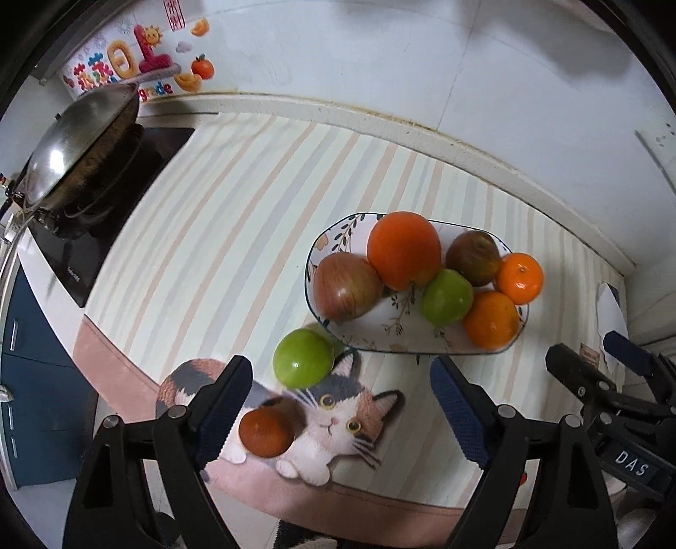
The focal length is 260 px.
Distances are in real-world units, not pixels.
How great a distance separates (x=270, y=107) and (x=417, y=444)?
1.818 feet

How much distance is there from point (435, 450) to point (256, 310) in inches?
10.29

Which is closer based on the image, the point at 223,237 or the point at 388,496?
the point at 388,496

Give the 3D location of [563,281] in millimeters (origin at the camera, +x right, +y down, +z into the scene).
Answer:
(361, -8, 304)

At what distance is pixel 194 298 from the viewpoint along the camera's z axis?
28.6 cm

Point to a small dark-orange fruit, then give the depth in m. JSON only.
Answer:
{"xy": [265, 433], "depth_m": 0.198}

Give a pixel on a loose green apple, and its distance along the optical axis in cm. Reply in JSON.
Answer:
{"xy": [302, 358], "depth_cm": 22.2}

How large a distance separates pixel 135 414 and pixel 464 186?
57.9 centimetres

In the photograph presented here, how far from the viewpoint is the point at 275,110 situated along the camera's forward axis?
1.230ft

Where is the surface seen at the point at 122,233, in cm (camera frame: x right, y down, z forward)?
(-36.4, -8.9, 31.4)

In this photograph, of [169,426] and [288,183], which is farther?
[288,183]

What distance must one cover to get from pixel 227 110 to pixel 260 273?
374 mm

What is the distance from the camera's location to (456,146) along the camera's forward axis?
0.325 meters

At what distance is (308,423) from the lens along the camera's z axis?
0.806 ft

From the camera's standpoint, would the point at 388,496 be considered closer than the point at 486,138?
Yes

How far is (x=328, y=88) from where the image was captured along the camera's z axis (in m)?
0.319

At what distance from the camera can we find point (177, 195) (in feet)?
1.097

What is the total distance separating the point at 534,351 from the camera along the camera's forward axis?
0.887ft

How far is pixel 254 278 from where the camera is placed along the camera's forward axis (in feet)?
0.969
